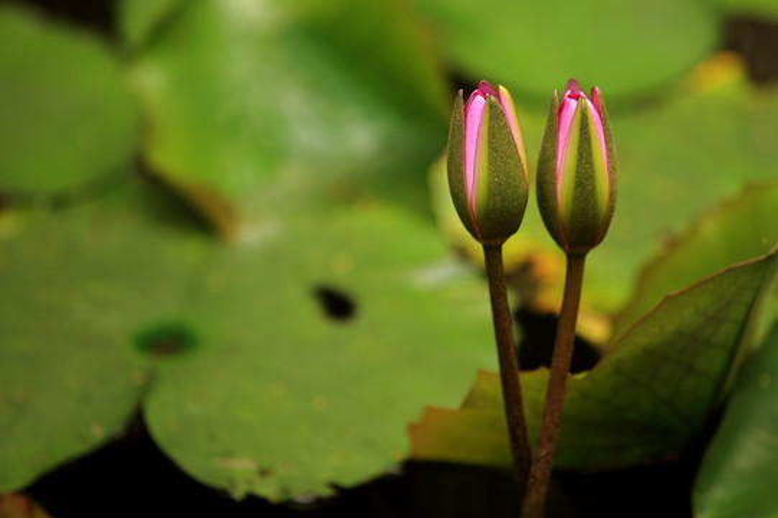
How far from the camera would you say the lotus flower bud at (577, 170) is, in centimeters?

46.6 centimeters

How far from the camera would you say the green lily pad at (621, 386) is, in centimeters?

56.5 centimeters

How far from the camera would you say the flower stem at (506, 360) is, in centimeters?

51.1 centimeters

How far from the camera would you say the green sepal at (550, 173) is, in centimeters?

47.1 centimeters

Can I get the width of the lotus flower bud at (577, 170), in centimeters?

2.5 centimeters

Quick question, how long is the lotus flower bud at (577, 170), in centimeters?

5.7 centimeters

